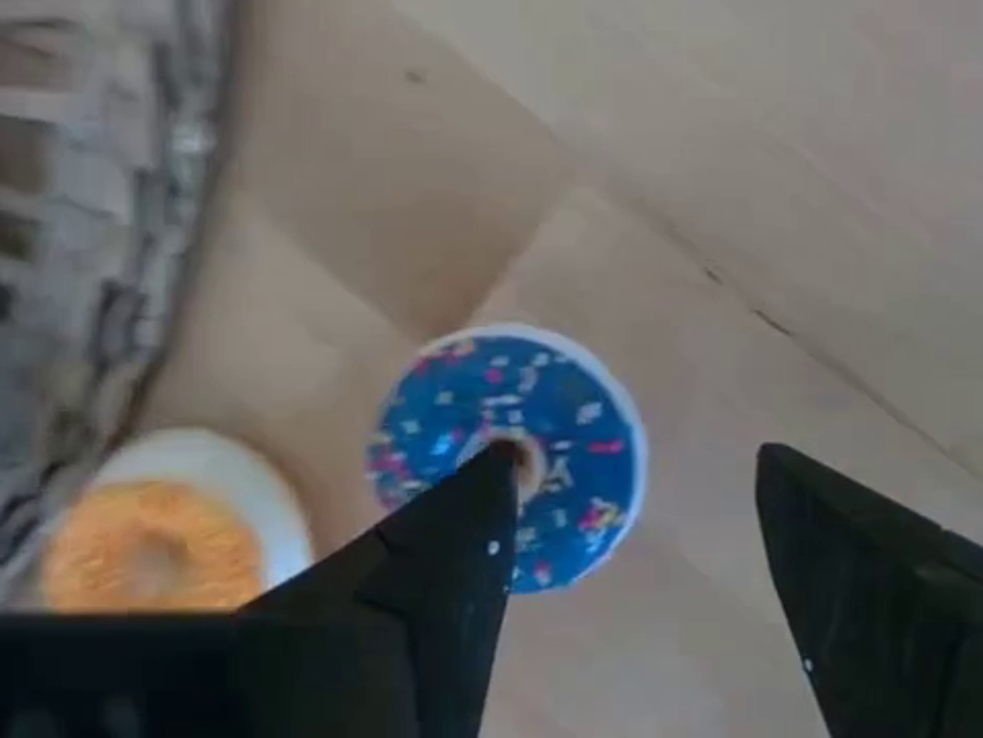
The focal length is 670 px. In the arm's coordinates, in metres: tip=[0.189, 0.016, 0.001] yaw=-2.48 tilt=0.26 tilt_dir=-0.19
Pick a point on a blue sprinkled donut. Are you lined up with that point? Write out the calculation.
Blue sprinkled donut: at (550, 451)
Where the gripper would land: (664, 439)
Gap right in the picture ~ -0.018 m
Gap up in the picture ~ 0.004 m
Picture right, in the arm's axes = (cos(yaw), sin(yaw)) = (cos(-2.48), sin(-2.48)) = (-0.789, -0.614)
Picture up, in the arm's axes = (-sin(yaw), cos(yaw)) = (0.614, -0.789)
Move = gap right * picture right + gap up * picture up = -0.018 * (-0.789, -0.614) + 0.004 * (0.614, -0.789) = (0.017, 0.008) m
Goal = tip + move = (0.189, 0.016) + (0.017, 0.008) = (0.206, 0.024) m
Length of the move = sqrt(0.017**2 + 0.008**2) = 0.019 m
Lined up (within 0.02 m)? 0.019 < 0.02, so yes
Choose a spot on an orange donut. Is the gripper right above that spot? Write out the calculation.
Orange donut: at (153, 541)
Where the gripper would land: (664, 439)
Gap right in the picture ~ -0.095 m
Gap up in the picture ~ -0.018 m
Picture right, in the arm's axes = (cos(yaw), sin(yaw)) = (cos(-2.48), sin(-2.48)) = (-0.789, -0.614)
Picture up, in the arm's axes = (-sin(yaw), cos(yaw)) = (0.614, -0.789)
Move = gap right * picture right + gap up * picture up = -0.095 * (-0.789, -0.614) + (-0.018) * (0.614, -0.789) = (0.064, 0.073) m
Goal = tip + move = (0.189, 0.016) + (0.064, 0.073) = (0.253, 0.089) m
Length of the move = sqrt(0.064**2 + 0.073**2) = 0.097 m
Lined up (within 0.02 m)? 0.097 >= 0.02, so no
